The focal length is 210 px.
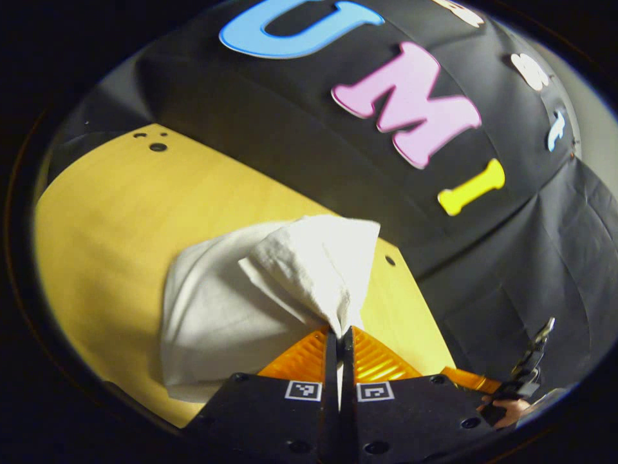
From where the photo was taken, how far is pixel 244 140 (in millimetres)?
492

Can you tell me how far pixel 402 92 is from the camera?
32.9cm

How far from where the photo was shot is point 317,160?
1.722 ft

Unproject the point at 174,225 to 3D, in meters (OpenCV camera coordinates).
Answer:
(-0.242, -0.014, 0.313)

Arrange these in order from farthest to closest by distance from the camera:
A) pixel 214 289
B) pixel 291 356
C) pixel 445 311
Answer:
1. pixel 445 311
2. pixel 214 289
3. pixel 291 356

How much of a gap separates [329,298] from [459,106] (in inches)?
23.03

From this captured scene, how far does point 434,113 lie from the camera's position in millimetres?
357

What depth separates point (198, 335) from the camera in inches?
6.14

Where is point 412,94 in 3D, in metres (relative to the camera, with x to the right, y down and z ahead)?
(0.217, -0.365, 0.329)

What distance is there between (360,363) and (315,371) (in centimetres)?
2.3

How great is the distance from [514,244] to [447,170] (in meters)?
0.484

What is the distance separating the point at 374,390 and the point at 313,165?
22.04 inches

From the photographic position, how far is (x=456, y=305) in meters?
0.687

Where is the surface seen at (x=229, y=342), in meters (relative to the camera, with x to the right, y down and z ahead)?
(-0.077, 0.111, 0.153)

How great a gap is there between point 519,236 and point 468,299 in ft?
1.267

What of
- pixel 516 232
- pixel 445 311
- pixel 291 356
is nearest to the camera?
pixel 291 356

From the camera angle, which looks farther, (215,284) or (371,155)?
(371,155)

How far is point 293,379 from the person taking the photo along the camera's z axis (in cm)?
6.8

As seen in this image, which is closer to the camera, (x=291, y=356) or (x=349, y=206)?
(x=291, y=356)

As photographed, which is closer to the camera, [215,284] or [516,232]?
[215,284]

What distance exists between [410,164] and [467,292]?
2.173ft

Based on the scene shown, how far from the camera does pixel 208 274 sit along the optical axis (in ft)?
0.657

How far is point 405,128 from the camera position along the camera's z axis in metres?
0.407
